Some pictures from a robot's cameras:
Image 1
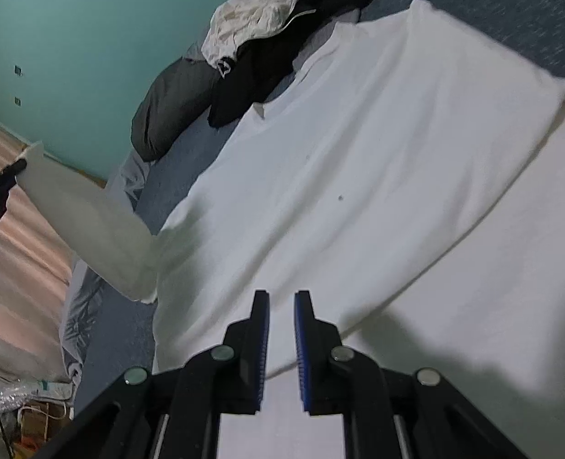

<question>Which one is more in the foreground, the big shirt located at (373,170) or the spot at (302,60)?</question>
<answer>The big shirt located at (373,170).</answer>
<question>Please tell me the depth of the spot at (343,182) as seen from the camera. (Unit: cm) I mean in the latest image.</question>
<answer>19.8 cm.</answer>
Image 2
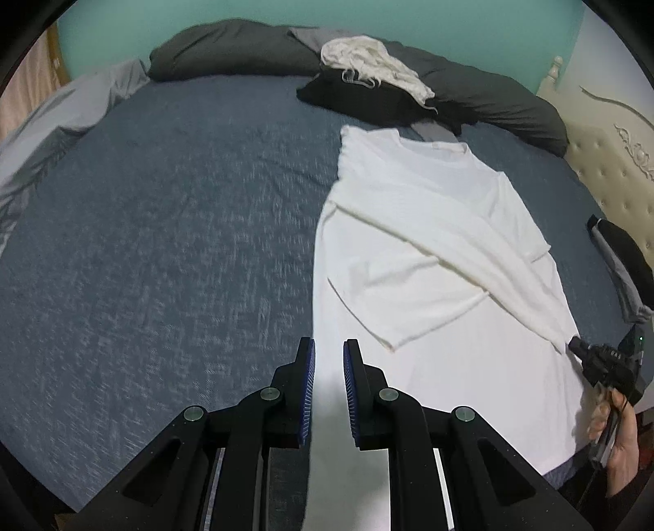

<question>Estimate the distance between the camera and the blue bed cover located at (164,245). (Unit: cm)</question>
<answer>24.7 cm.</answer>
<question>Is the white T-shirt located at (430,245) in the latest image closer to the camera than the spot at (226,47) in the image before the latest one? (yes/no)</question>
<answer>Yes.</answer>
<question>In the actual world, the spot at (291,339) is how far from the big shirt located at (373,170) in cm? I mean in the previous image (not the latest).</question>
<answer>12.5 cm.</answer>
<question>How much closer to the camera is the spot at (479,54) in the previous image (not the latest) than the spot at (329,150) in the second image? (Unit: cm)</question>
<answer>25.5 cm.</answer>
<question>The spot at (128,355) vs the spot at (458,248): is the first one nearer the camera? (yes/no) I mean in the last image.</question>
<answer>Yes.</answer>
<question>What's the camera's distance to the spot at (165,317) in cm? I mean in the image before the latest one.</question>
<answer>32.6 cm.</answer>
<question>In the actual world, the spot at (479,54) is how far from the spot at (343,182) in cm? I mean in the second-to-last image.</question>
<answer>14.3 cm.</answer>
